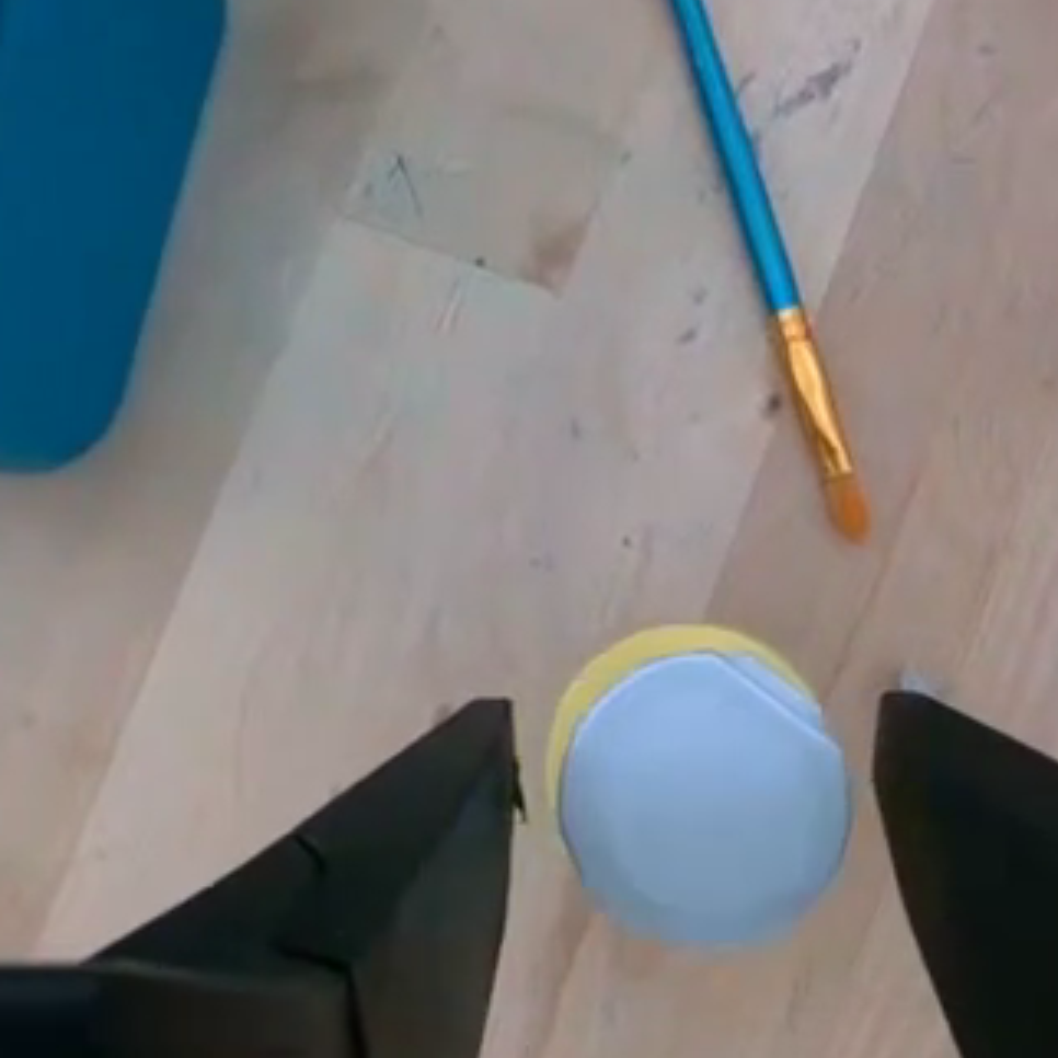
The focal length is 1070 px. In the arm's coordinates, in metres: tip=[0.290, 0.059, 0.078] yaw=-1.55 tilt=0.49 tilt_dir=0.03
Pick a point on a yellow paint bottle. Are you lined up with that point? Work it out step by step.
Yellow paint bottle: pixel (688, 786)
Spot straight below the gripper: (688, 728)
Gap right in the picture ≈ -0.001 m
Gap up in the picture ≈ -0.005 m
Picture right, in the arm's axes = (cos(yaw), sin(yaw)) = (cos(-1.55), sin(-1.55)) = (0.021, -1.000)
Picture up, in the arm's axes = (-sin(yaw), cos(yaw)) = (1.000, 0.021)
Move = gap right · picture right + gap up · picture up = -0.001 · (0.021, -1.000) + (-0.005) · (1.000, 0.021) = (-0.005, 0.001) m
New position = tip + move = (0.290, 0.059) + (-0.005, 0.001) = (0.285, 0.060) m
Length of the move = √((-0.005)² + 0.001²) = 0.005 m
Lined up (within 0.02 m)? 0.005 < 0.02, so yes
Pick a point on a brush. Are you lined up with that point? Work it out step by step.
Brush: pixel (754, 221)
Spot straight below the gripper: (688, 728)
Gap right in the picture ≈ 0.020 m
Gap up in the picture ≈ 0.090 m
Picture right, in the arm's axes = (cos(yaw), sin(yaw)) = (cos(-1.55), sin(-1.55)) = (0.021, -1.000)
Picture up, in the arm's axes = (-sin(yaw), cos(yaw)) = (1.000, 0.021)
Move = gap right · picture right + gap up · picture up = 0.020 · (0.021, -1.000) + 0.090 · (1.000, 0.021) = (0.090, -0.018) m
New position = tip + move = (0.290, 0.059) + (0.090, -0.018) = (0.380, 0.041) m
Length of the move = √(0.090² + (-0.018)²) = 0.092 m
Lined up (within 0.02 m)? 0.092 ≥ 0.02, so no
